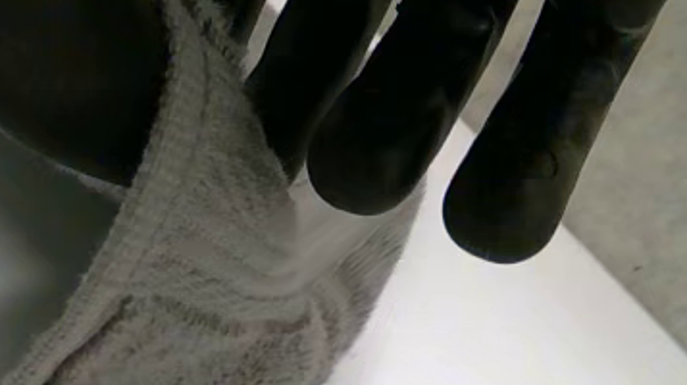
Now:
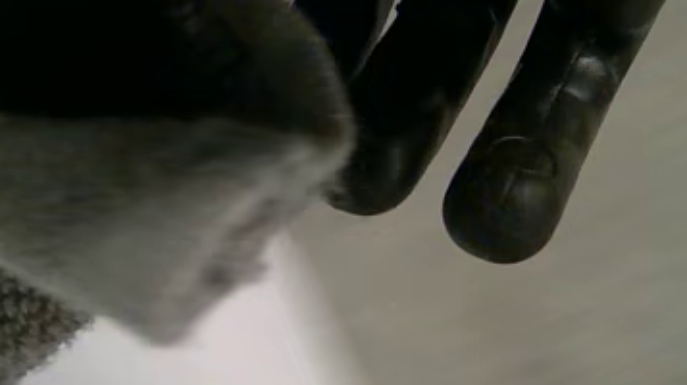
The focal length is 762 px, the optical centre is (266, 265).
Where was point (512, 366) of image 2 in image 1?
out of view
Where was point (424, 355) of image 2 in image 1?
[649, 172]
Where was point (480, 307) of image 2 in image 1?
out of view
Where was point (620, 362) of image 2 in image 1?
out of view
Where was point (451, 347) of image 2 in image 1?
[678, 154]
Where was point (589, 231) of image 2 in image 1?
out of view
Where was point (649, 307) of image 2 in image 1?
out of view
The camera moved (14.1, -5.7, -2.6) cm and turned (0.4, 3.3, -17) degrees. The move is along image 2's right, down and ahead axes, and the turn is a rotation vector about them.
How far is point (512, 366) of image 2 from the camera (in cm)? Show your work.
Same point in image 1: out of view, so can't triangulate
Depth ≈ 59.7 cm
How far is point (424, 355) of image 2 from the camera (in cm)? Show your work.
Same point in image 1: (649, 172)
Lens distortion: small
Corrected for the turn = (649, 172) rotated by (-0.4, -3.3, 17) degrees = (605, 286)
Shift in x = 605 - 424 = 181 px
Pixels from centre = 605 - 266 = 339 px
Depth = (focal length * move right - pixels from centre * move ahead) / shift = (762 * 14.1 - 339 * (-2.6)) / 181 = (10744.2 - (-881.4)) / 181 = 11625.6 / 181 = 64.2 cm
